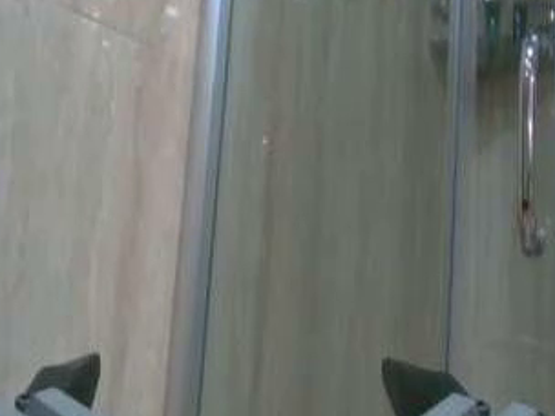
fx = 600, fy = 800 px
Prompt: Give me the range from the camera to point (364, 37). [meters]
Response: 0.72

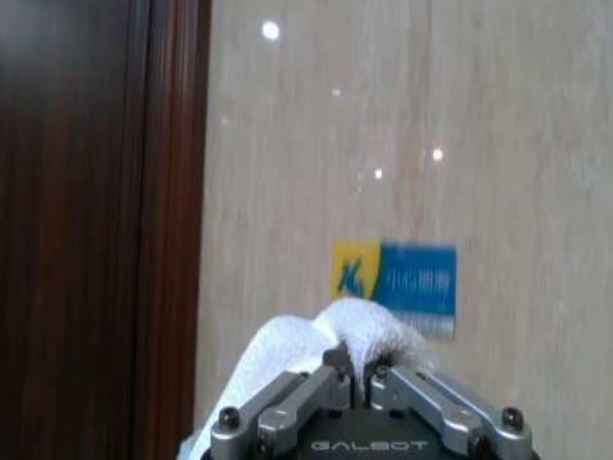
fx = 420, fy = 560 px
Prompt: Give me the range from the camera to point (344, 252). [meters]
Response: 0.41

